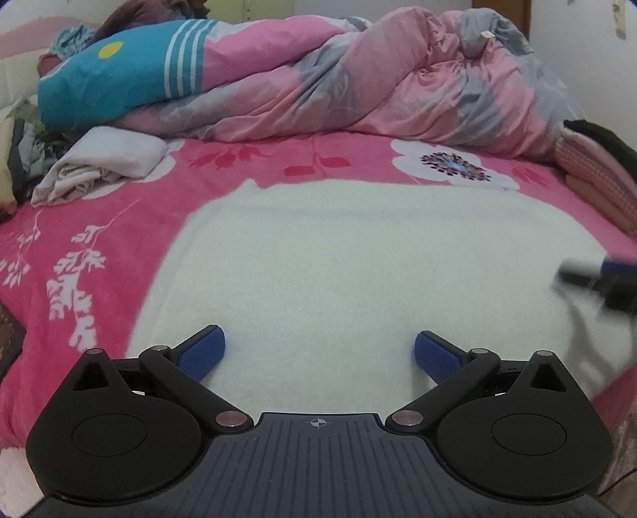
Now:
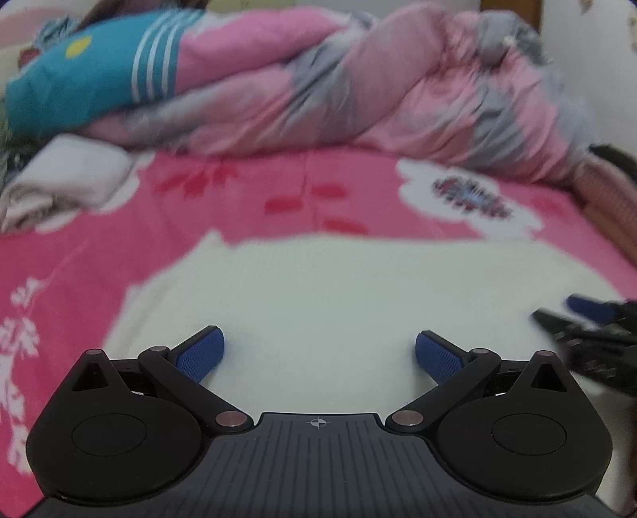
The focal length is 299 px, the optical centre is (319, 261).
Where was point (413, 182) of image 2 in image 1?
[405, 155]
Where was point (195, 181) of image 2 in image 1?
[224, 157]
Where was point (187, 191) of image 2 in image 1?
[218, 165]
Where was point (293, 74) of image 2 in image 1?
[301, 72]
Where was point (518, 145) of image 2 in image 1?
[497, 123]
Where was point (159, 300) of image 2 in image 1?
[219, 209]
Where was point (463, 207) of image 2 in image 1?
[445, 172]
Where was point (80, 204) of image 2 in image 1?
[125, 175]
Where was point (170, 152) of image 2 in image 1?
[198, 139]
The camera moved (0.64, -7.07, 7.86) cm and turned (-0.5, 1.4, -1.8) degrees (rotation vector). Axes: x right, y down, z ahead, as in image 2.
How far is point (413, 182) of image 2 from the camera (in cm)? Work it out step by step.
Match in image 1: (405, 155)
Lens distortion: too large to triangulate
Depth by eye ≈ 42.2 cm
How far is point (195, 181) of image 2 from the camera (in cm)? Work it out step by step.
Match in image 1: (224, 157)
Lens distortion: too large to triangulate
Depth by eye ≈ 36.9 cm
